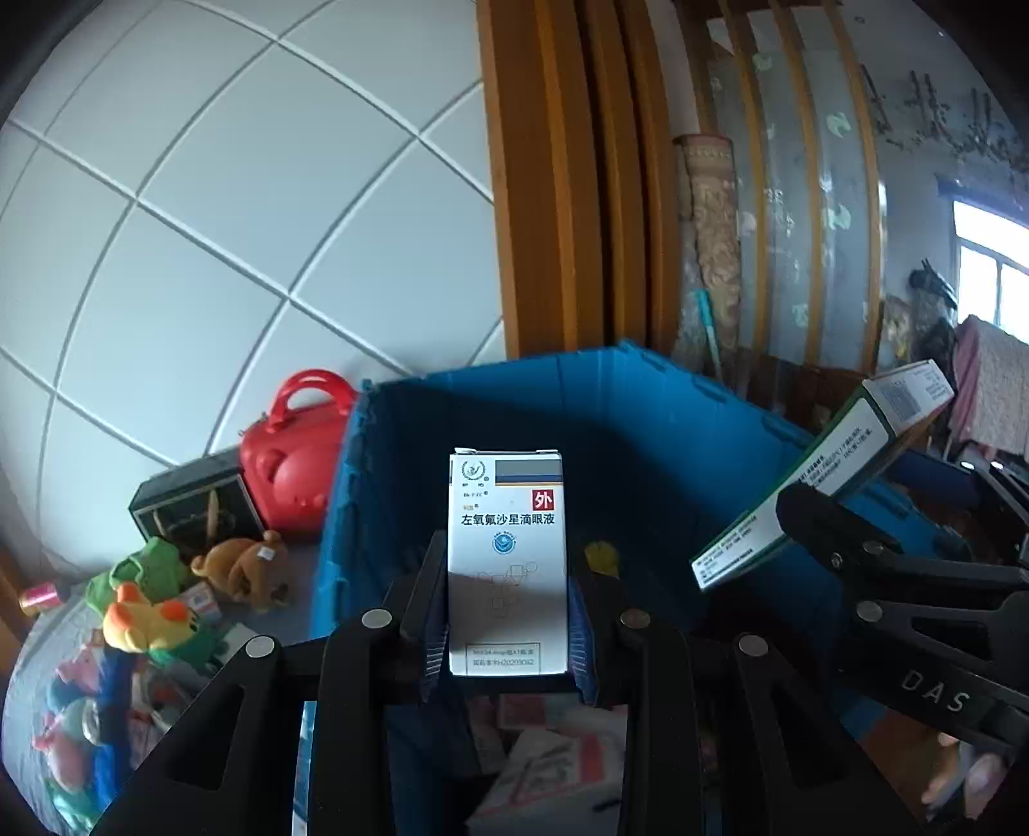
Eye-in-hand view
What width must the gripper clear to close on the narrow white eye-ointment box @ <505, 529>?
Best guess: 0.031 metres.
